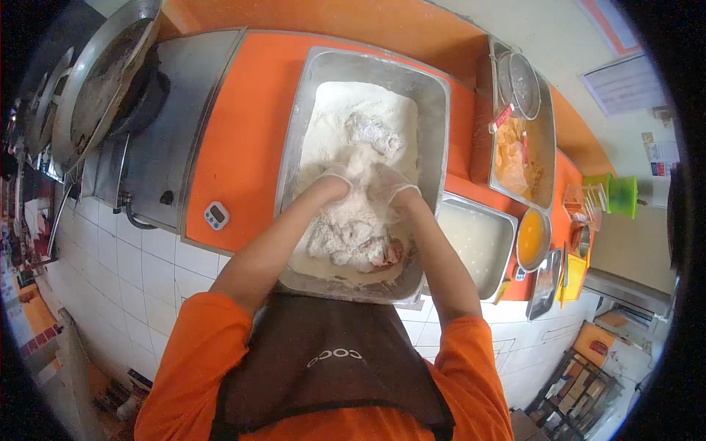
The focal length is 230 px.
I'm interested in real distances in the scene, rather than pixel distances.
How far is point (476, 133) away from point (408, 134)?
25.4 centimetres

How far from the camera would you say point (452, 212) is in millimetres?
536

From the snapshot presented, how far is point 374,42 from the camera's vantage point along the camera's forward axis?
26.04 inches

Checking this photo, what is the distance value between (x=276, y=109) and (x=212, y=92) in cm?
21.0

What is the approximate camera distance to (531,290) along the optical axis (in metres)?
0.665

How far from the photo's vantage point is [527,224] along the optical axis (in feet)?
2.016

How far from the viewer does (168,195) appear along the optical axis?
50.4cm

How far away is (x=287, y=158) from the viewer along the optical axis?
15.91 inches

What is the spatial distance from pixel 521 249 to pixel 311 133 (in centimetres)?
81.7

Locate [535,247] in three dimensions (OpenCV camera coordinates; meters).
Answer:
(0.771, 0.111, 0.640)

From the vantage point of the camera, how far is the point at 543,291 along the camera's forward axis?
658mm

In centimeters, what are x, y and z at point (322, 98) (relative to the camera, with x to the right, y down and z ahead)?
(-4.6, -30.6, 51.5)

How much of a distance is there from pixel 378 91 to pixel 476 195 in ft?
1.370

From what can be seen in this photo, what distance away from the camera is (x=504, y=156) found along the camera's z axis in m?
0.555

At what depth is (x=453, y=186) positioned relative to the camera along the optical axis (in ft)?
1.975

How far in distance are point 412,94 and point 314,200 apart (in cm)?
40.1

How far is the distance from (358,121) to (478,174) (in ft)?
1.338

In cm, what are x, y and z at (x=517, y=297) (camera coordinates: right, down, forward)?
(70.3, 31.0, 65.2)
